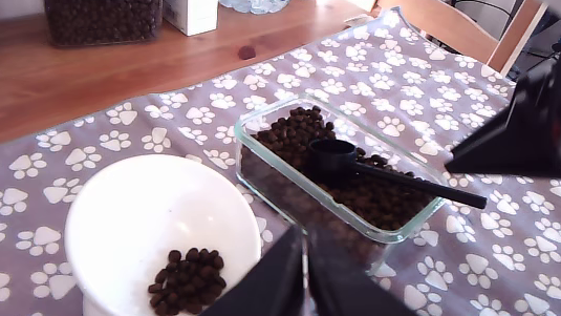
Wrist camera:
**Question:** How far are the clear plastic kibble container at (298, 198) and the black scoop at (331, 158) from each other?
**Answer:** 54 millimeters

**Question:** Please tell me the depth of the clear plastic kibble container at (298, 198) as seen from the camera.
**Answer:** 409 millimeters

